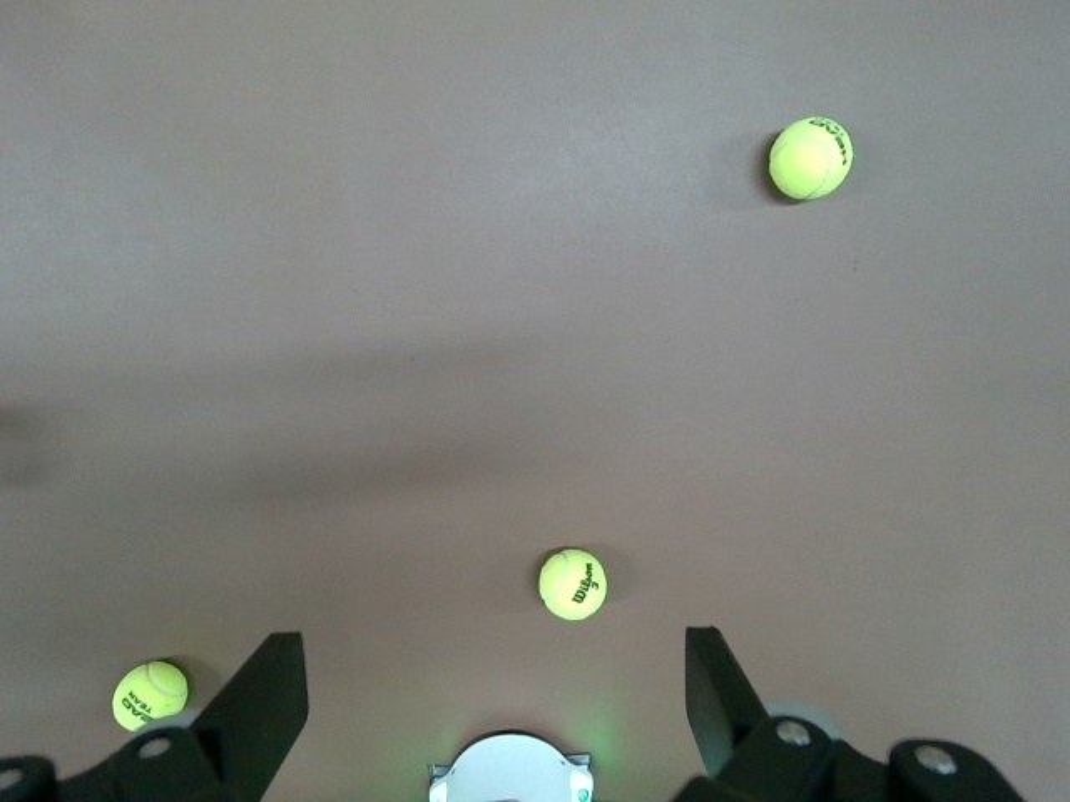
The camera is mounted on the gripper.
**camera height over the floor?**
61.4 centimeters.

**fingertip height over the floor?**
47.2 centimeters.

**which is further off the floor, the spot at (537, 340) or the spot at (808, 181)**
The spot at (808, 181).

